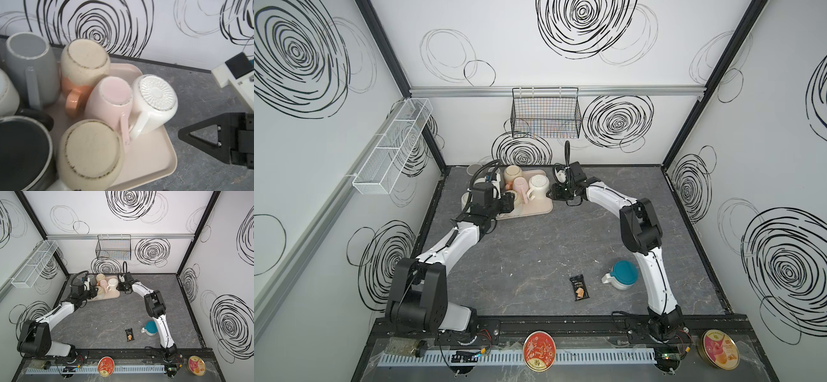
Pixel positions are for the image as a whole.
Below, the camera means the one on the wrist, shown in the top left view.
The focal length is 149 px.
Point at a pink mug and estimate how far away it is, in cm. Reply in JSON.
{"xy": [110, 97], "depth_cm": 21.1}
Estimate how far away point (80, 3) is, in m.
0.34
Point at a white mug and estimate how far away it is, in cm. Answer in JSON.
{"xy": [155, 93], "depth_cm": 26.6}
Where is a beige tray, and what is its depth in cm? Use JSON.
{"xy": [154, 160], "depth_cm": 29.9}
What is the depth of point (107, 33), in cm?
40.6
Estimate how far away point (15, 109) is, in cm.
19.1
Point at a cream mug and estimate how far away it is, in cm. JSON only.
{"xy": [89, 153], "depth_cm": 17.4}
